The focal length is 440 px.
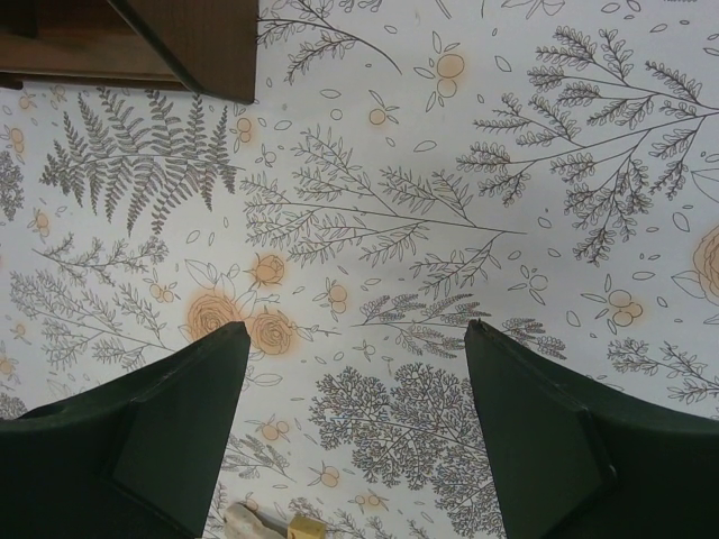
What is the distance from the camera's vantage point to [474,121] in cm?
21.2

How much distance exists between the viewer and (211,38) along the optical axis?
0.666ft

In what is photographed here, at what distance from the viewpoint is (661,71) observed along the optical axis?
186 millimetres

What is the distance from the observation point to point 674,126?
0.188 metres

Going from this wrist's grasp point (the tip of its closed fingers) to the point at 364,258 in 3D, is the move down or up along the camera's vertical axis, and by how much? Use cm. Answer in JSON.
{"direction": "up", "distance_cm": 2.8}

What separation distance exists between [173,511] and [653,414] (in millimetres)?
93

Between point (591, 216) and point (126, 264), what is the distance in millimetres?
281

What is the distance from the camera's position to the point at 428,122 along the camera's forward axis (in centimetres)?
21.9

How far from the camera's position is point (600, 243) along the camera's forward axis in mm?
205

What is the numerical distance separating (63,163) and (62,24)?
0.104 meters

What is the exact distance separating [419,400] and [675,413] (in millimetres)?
179

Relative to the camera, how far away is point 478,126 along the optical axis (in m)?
0.212

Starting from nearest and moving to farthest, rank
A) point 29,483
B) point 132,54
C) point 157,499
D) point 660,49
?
point 29,483
point 157,499
point 660,49
point 132,54

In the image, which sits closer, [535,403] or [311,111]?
[535,403]

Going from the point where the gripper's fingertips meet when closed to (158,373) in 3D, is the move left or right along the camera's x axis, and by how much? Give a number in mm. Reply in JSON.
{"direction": "left", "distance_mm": 43}

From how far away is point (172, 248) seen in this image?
281 millimetres

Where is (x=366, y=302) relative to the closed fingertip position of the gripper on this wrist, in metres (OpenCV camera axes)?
(0.005, -0.003, 0.097)

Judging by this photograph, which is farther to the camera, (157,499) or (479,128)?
(479,128)

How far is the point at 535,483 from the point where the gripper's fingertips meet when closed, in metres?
0.074

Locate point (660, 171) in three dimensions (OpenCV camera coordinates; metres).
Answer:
(0.132, -0.045, 0.192)

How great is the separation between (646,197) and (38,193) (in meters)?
0.373

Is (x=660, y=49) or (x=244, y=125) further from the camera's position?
(x=244, y=125)

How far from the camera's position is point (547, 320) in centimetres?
21.8

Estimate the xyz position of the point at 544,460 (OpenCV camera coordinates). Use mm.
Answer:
(36, 37, 87)

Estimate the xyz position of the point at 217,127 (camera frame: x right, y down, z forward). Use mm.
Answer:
(-83, -85, 255)

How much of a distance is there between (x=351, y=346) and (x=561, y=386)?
17.4 cm

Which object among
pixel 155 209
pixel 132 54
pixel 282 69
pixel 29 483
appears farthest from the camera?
pixel 155 209
